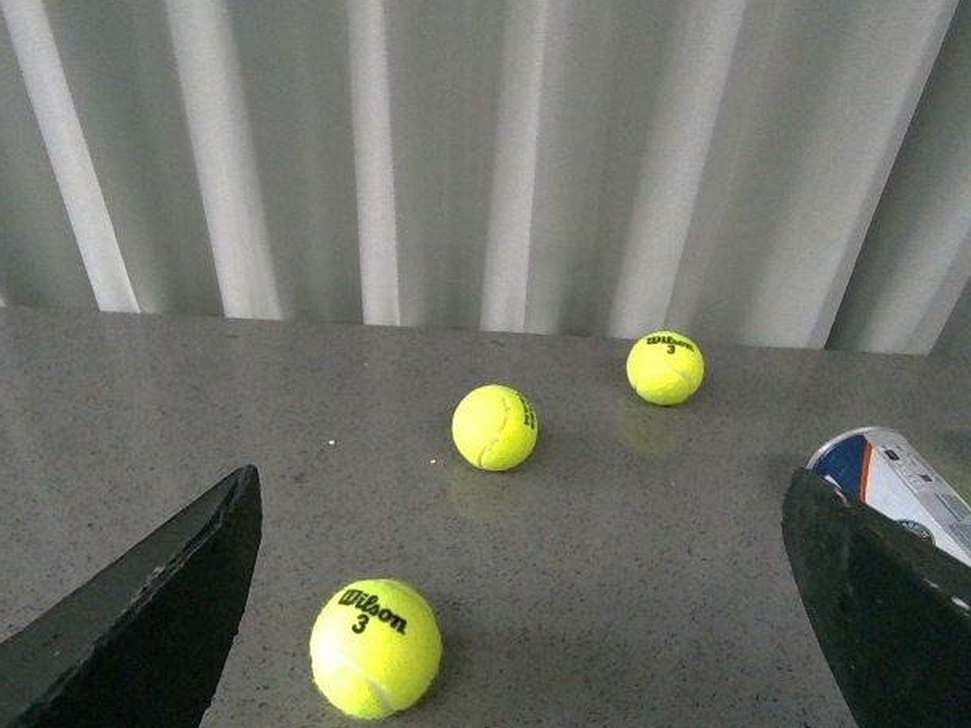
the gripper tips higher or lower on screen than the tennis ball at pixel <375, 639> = Higher
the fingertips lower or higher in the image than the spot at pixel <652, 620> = Higher
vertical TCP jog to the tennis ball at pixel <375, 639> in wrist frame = Down 205 millimeters
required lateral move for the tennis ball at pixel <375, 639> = Left
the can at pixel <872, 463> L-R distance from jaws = Right 257 millimeters
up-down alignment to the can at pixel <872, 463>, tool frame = Down 191 millimeters
